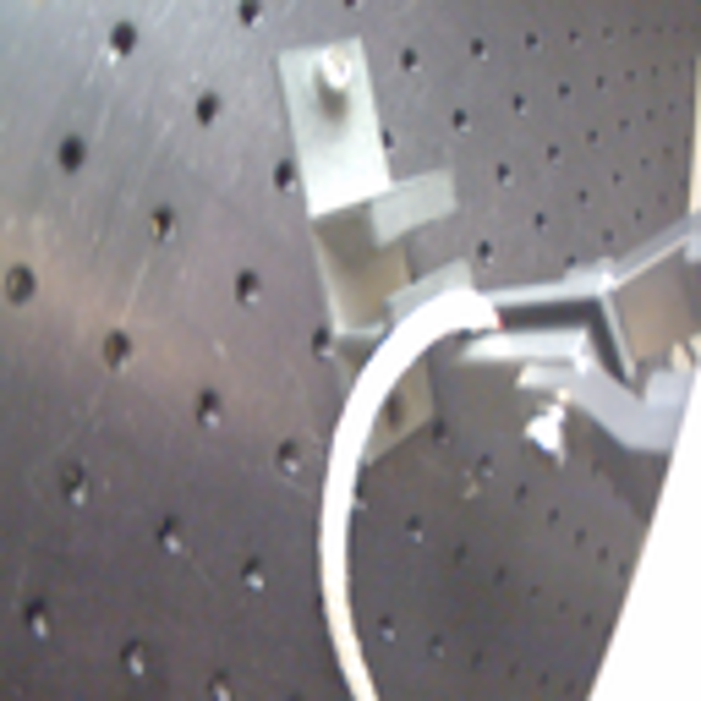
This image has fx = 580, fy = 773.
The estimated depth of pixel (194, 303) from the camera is 128 mm.
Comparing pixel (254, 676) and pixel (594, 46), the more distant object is pixel (594, 46).
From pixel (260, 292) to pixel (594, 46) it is 189 mm.
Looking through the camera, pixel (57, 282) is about 110 mm away.
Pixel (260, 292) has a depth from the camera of 139 mm.
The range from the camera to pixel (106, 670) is 115 mm.
